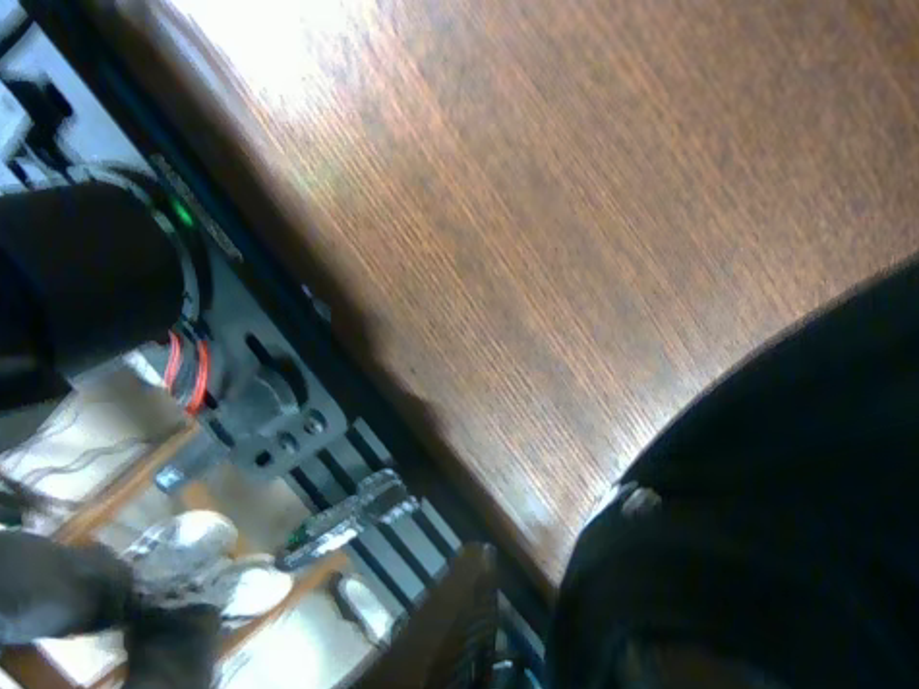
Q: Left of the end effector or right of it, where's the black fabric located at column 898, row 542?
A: right
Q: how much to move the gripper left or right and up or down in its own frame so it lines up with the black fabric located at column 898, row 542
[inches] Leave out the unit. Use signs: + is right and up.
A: (4.5, -2.8)
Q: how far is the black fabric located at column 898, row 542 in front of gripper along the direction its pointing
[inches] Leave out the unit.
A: 3.4
